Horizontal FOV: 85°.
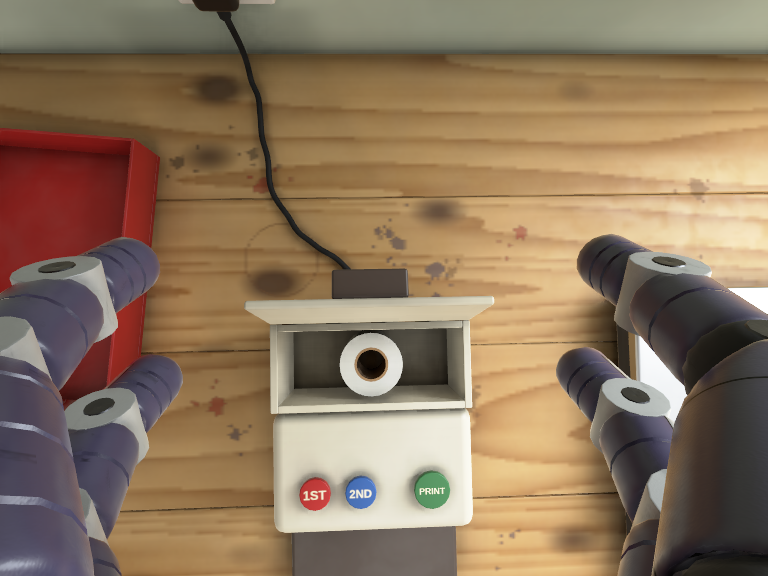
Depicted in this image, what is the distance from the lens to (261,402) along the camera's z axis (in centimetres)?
43.8

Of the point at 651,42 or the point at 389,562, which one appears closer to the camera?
the point at 389,562

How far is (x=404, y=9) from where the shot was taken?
394 mm

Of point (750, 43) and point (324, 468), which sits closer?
point (324, 468)

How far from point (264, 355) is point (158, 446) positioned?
0.141 m

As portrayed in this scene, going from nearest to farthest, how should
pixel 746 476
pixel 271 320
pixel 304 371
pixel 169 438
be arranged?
pixel 746 476, pixel 271 320, pixel 304 371, pixel 169 438

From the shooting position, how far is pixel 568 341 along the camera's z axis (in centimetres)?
45.3

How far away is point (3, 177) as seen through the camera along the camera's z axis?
1.422 ft

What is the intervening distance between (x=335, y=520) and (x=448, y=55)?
0.470m

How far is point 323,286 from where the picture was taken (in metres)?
0.446

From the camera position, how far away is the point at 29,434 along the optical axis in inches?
2.94

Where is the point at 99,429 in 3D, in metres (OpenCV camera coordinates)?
(-0.105, 0.052, 0.155)

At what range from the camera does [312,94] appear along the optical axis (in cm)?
45.5

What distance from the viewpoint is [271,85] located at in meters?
0.454

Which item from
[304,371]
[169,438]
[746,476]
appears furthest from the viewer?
[169,438]

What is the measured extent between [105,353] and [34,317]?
372mm

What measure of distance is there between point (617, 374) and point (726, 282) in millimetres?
385

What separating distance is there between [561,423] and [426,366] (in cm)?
16.8

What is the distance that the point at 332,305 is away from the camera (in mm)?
266

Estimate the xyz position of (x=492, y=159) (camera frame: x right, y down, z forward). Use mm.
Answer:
(118, -140, 459)

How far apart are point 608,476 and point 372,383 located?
0.294m

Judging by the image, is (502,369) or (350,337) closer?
(350,337)

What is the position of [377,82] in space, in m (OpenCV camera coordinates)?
(-0.007, -0.224, 0.458)
